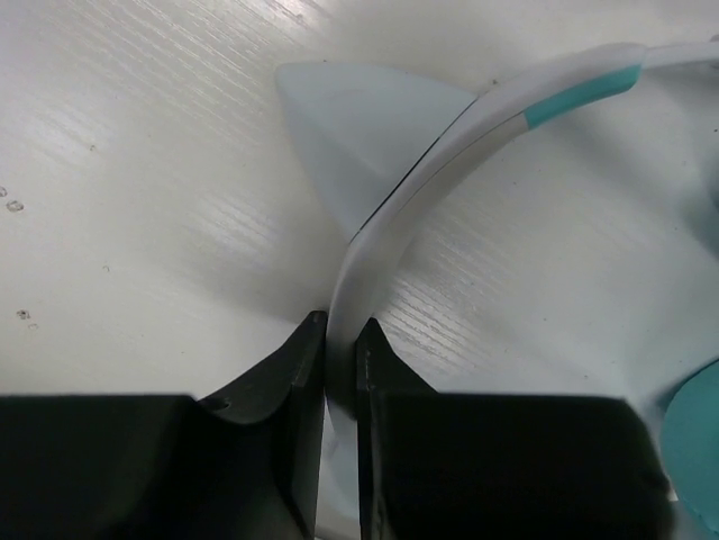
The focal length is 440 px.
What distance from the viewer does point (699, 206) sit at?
0.449 ft

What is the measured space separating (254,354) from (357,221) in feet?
0.201

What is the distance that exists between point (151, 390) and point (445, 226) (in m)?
0.121

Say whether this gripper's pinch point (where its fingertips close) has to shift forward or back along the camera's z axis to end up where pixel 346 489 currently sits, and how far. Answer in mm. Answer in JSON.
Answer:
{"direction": "forward", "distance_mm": 39}

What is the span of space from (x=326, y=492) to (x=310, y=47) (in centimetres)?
16.9

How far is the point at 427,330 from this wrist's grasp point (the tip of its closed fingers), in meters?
0.030

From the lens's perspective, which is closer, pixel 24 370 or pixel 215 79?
pixel 215 79

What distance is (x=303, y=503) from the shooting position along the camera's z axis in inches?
3.49

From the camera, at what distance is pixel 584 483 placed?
0.103ft

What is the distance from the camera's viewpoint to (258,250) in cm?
13.8

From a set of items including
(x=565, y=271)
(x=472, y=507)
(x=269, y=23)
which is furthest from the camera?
(x=565, y=271)

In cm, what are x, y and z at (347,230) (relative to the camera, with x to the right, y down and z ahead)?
(-0.4, -1.3, 13.6)

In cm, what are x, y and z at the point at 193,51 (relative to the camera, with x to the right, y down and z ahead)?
(-4.3, -5.7, 11.2)

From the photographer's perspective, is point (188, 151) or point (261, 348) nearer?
point (188, 151)

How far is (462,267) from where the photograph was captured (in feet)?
0.469

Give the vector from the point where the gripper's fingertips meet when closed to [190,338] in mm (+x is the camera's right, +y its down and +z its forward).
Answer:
(-52, 5, 2)

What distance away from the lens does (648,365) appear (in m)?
0.164

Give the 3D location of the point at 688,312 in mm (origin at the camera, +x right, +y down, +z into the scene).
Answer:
(116, 13, 154)

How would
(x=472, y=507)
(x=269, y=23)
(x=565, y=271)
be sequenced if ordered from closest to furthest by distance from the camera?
(x=472, y=507), (x=269, y=23), (x=565, y=271)

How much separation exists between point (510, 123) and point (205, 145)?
81 mm

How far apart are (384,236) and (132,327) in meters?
0.094

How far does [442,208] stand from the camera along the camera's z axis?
0.134 metres

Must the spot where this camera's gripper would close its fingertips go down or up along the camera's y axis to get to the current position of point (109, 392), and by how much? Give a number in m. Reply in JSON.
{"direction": "down", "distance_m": 0.027}

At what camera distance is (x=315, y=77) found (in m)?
0.116

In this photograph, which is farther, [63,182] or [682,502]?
[682,502]

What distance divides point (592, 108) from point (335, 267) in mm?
87

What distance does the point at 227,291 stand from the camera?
14.4cm
